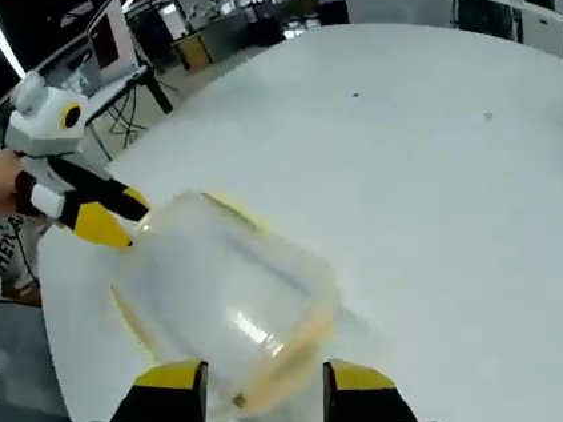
Input: Hey, which is nearer the camera, the spot at pixel x=27, y=152 or the spot at pixel x=59, y=378? Reply in plain English.
Output: It looks like the spot at pixel x=27, y=152 is nearer.
Input: how far away is the spot at pixel x=47, y=103 from the camera in this shot
I need it in centimeters. Reply in plain English.
Output: Estimated at 17.7 cm.
Input: Which one is closer to the lens, the spot at pixel x=490, y=292 or the spot at pixel x=479, y=217, in this image? Reply in plain English.
Output: The spot at pixel x=490, y=292 is nearer.
Input: Looking at this photo, what's the depth of the spot at pixel x=189, y=52 in centimeters? Reply in plain English.
Output: The camera is 422.5 cm from the spot at pixel x=189, y=52.
